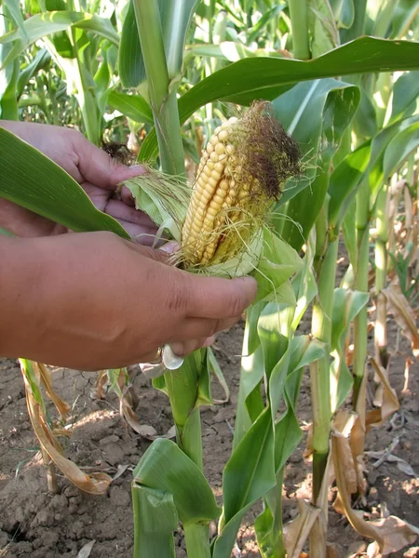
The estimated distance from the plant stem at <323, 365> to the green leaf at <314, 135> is 30 centimetres.
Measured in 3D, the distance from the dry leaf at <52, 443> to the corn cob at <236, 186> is 66 centimetres.
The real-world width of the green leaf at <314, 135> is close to 7 centimetres.
